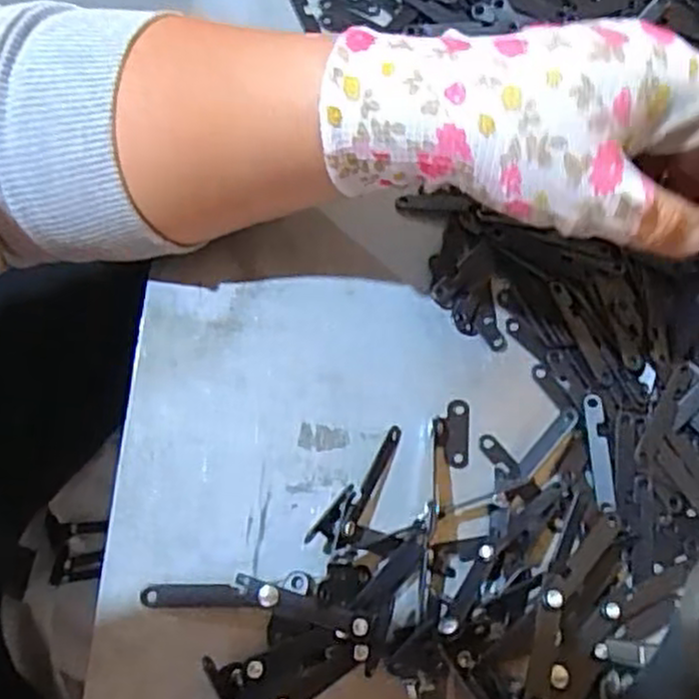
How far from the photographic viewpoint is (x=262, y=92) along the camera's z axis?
260 mm

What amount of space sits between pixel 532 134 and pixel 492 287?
0.387 feet

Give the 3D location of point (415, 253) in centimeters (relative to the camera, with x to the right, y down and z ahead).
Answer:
(3.0, -4.4, 34.5)

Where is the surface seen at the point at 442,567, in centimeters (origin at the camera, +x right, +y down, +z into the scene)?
(3.8, 8.9, 30.6)

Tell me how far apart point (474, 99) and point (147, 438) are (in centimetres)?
17.9

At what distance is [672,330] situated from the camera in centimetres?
33.9

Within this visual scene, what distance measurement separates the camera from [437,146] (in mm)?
247

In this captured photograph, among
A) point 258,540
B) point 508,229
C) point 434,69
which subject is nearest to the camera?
point 434,69

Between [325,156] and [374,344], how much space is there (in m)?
0.097

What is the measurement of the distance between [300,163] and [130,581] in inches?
6.69

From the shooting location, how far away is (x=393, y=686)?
29.2 centimetres

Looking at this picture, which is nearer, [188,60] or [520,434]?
[188,60]

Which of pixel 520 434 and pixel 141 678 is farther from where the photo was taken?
pixel 520 434

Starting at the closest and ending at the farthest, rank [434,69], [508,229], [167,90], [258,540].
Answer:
[434,69]
[167,90]
[258,540]
[508,229]

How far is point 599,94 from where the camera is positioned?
233 mm

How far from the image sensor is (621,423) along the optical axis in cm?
33.0

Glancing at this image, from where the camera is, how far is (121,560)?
0.945 ft

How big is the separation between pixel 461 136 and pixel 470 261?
0.354ft

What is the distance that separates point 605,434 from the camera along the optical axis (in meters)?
0.327

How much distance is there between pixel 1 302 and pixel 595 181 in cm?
38.5

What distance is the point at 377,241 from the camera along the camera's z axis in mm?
344

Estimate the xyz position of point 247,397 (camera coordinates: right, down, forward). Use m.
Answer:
(-0.043, 0.020, 0.314)

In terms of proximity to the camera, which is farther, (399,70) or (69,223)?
(69,223)
